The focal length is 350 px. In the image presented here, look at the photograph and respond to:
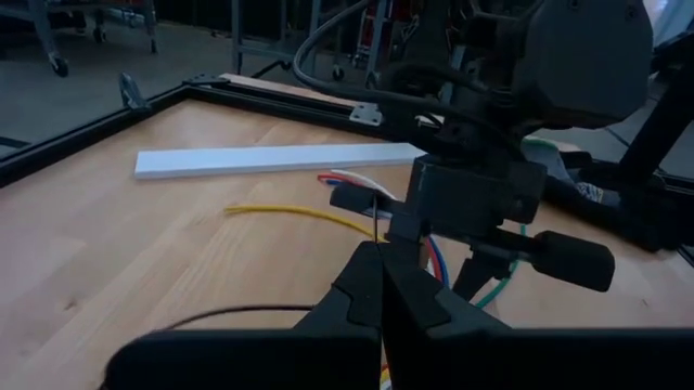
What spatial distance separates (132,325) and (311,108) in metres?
0.428

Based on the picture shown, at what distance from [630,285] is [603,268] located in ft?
0.649

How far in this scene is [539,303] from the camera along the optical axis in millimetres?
305

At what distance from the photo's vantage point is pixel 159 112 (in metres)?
0.524

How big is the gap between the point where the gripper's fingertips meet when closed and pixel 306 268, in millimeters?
200

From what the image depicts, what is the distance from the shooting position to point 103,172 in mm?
372

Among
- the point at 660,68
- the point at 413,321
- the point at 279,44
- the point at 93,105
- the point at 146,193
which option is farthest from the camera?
the point at 279,44

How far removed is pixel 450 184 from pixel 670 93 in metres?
0.467

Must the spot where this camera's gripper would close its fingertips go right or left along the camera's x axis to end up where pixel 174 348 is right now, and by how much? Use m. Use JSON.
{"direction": "left", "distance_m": 0.028}

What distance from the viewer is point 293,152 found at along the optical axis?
46.0cm

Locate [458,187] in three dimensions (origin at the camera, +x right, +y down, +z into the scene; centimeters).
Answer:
(6.0, -0.6, 19.5)

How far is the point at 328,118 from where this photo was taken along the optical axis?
0.564 metres

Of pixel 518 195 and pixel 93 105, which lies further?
pixel 93 105

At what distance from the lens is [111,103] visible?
90.96 inches

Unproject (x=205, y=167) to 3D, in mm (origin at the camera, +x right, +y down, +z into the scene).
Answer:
(-163, -35, 396)

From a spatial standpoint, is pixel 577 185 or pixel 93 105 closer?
pixel 577 185

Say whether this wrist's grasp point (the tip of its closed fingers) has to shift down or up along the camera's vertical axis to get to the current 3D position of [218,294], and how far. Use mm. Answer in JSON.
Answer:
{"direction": "down", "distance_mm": 53}

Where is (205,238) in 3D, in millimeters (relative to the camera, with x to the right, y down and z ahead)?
(-128, 36, 311)

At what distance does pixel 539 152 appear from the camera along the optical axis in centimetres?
48.6

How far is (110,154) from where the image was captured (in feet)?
1.324

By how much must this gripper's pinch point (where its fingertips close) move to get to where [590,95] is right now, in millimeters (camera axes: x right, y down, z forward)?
(104, -67, 55)

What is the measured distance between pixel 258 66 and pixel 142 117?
3.105 m

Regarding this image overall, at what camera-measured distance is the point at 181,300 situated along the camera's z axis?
0.253 metres

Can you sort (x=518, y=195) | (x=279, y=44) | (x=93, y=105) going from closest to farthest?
(x=518, y=195) → (x=93, y=105) → (x=279, y=44)

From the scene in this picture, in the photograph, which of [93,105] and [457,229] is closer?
[457,229]

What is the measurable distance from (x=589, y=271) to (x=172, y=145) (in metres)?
0.451

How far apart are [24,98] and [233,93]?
98.01 inches
